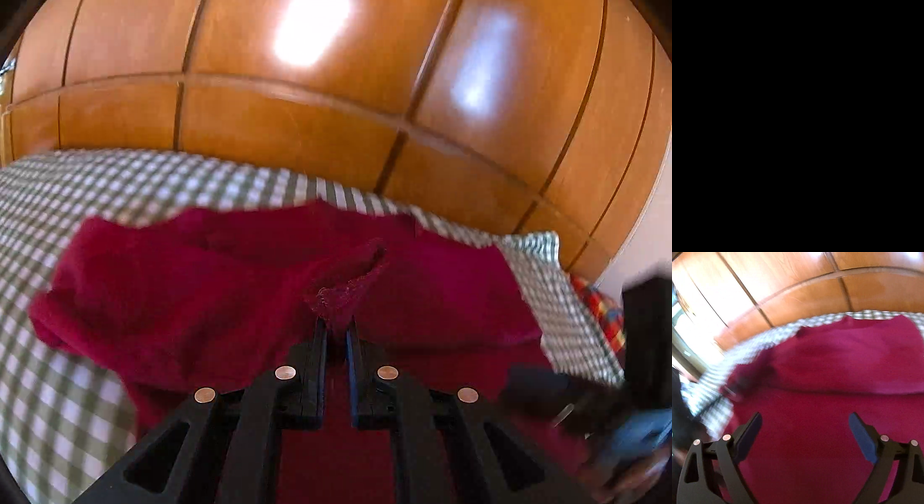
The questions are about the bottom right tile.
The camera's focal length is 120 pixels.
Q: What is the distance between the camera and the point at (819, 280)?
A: 11.4 inches
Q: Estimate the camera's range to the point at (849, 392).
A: 6.1 inches
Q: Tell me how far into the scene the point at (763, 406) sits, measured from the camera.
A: 8.7 inches
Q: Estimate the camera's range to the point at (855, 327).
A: 8.5 inches
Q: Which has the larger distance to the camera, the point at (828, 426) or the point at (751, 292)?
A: the point at (751, 292)
